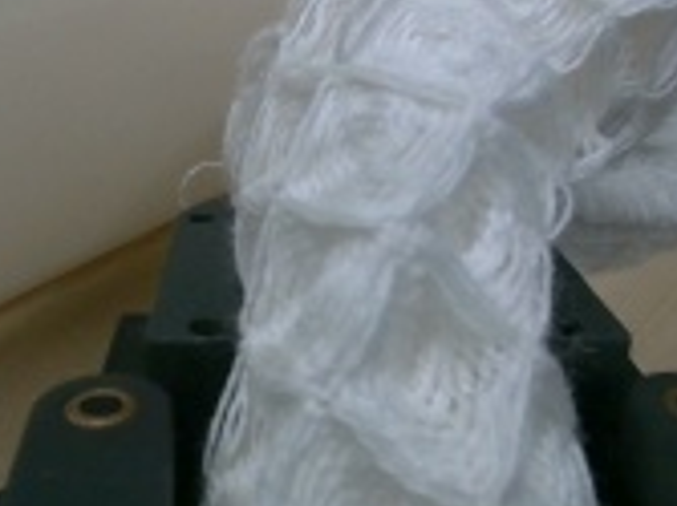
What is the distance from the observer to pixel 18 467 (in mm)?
66

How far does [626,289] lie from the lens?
0.728 ft

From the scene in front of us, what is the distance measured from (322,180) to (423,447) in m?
0.023

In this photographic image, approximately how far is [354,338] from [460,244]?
1.1cm

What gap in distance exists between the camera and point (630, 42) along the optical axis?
0.259 ft

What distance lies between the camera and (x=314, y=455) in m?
0.068

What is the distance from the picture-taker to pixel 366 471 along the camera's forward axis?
0.067 m

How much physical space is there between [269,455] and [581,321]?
0.119ft

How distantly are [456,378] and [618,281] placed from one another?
16.5 centimetres

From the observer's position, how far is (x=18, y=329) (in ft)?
0.687

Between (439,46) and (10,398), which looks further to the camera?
(10,398)

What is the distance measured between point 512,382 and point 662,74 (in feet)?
0.118

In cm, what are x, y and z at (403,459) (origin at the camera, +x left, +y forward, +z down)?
(-0.5, 6.6, 1.5)

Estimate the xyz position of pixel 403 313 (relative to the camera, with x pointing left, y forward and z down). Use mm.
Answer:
(-5, 69, 5)

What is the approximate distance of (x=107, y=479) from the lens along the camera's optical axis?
65mm

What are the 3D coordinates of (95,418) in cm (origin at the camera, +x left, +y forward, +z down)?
(2.0, 7.2, 1.4)

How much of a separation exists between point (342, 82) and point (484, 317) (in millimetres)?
23

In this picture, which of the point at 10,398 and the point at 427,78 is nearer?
the point at 427,78

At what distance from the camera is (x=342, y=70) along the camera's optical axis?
76 mm

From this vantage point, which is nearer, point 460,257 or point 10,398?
point 460,257

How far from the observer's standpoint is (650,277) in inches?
8.83
